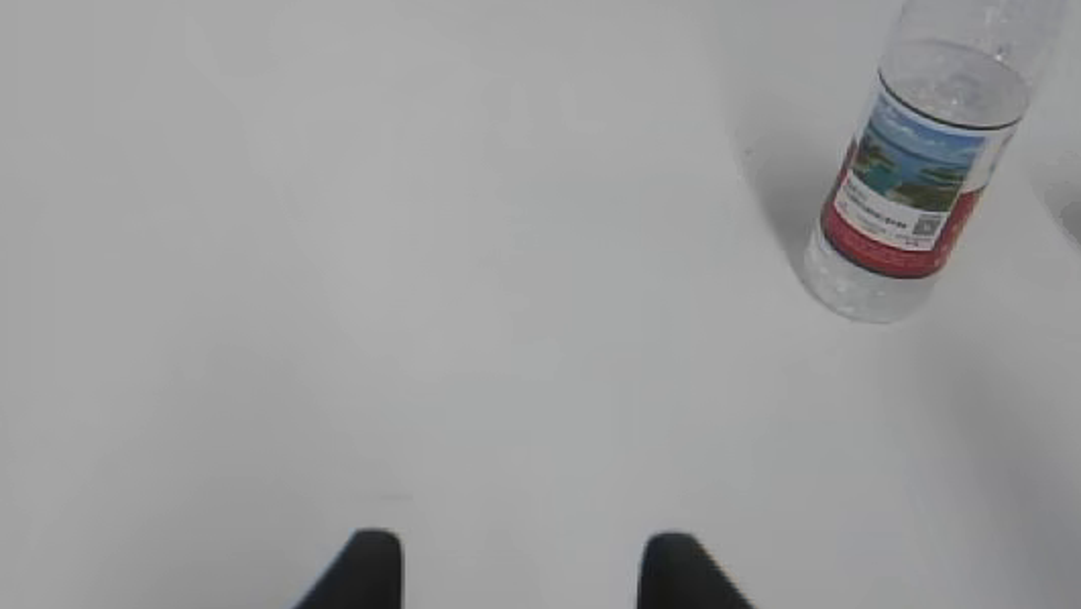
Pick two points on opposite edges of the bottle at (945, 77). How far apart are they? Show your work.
Physical size ~ 6.0 cm
Edge pixels: (884, 50), (1024, 113)
Apparent size = sqrt((1024 - 884)**2 + (113 - 50)**2) = 154 px
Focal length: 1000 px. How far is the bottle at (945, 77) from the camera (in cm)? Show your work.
Distance from the camera = focal length * physical size / apparent size = 1000 * 6.0 / 154 = 39.0 cm
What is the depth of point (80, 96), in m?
0.580
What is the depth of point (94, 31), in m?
0.630
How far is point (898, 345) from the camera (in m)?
0.481
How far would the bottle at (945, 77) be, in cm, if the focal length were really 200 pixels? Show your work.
Distance from the camera = focal length * physical size / apparent size = 200 * 6.0 / 154 = 7.8 cm
